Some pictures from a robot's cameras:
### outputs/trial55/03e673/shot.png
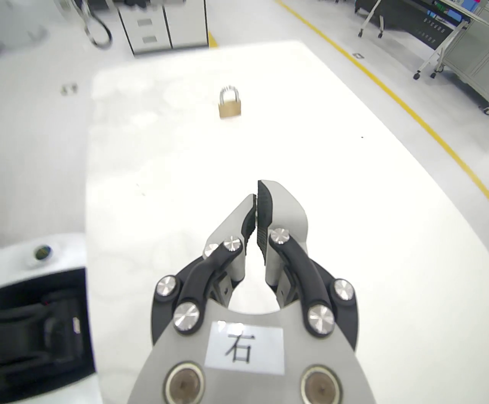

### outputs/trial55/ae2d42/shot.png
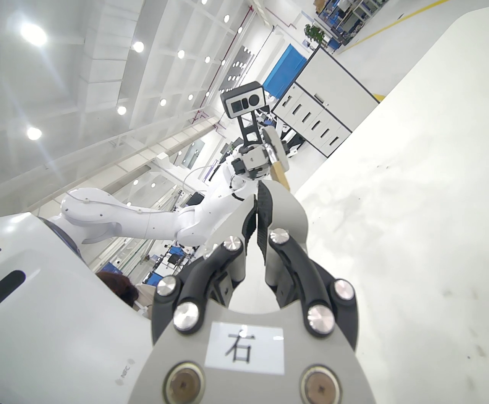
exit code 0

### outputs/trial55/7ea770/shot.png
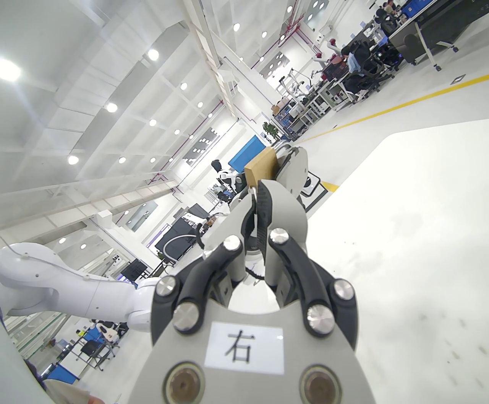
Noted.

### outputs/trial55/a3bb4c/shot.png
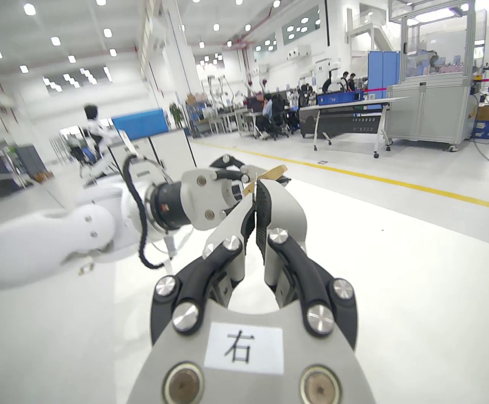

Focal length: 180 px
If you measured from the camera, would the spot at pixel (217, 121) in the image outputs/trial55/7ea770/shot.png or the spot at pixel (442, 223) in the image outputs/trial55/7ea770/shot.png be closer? spot at pixel (442, 223) in the image outputs/trial55/7ea770/shot.png
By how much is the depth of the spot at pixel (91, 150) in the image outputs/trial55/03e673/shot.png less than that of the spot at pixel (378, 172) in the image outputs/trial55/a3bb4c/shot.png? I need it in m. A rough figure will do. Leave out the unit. 1.69
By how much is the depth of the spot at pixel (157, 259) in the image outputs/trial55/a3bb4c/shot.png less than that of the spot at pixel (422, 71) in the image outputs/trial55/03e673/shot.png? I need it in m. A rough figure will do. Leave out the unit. 1.49
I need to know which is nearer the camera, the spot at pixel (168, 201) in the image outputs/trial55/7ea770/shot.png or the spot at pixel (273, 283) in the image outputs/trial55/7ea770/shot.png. spot at pixel (273, 283) in the image outputs/trial55/7ea770/shot.png
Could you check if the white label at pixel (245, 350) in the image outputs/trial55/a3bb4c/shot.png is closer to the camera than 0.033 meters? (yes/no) no
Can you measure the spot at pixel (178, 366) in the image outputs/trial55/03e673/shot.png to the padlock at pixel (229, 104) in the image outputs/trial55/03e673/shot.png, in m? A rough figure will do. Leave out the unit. 0.38
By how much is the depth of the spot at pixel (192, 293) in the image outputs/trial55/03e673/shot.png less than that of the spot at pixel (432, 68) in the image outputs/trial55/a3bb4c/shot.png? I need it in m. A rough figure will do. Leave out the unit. 1.91
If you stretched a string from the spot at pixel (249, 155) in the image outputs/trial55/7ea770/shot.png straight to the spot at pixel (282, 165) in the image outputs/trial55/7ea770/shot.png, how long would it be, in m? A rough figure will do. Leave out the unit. 1.87
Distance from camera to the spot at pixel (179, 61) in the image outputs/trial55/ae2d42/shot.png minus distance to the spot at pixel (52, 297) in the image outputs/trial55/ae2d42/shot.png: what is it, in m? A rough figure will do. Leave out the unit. 4.01
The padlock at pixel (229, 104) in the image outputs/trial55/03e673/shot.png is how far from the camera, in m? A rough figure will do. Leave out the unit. 0.35
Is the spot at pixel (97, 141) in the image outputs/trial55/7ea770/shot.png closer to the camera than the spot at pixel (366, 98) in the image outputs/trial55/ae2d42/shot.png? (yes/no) no
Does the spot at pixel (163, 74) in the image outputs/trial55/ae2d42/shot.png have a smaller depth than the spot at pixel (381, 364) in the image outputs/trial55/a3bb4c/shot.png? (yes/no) no
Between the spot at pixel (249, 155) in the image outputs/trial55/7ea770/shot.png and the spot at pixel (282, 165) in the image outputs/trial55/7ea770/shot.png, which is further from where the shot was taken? spot at pixel (249, 155) in the image outputs/trial55/7ea770/shot.png
